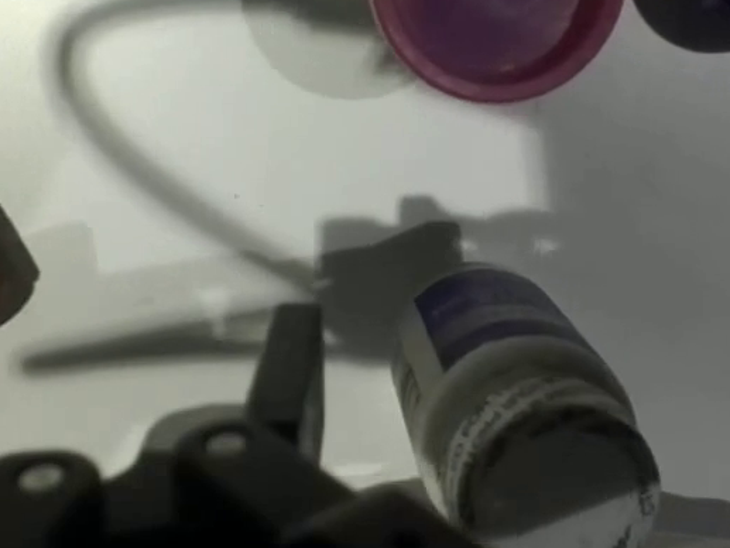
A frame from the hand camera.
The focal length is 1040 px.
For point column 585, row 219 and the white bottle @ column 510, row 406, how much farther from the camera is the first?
0.075 m
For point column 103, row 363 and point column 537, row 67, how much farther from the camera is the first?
0.068 m
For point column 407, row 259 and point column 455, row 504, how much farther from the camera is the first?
0.072 m
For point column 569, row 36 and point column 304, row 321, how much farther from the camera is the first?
0.052 m
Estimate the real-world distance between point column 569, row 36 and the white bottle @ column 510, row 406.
0.074 m
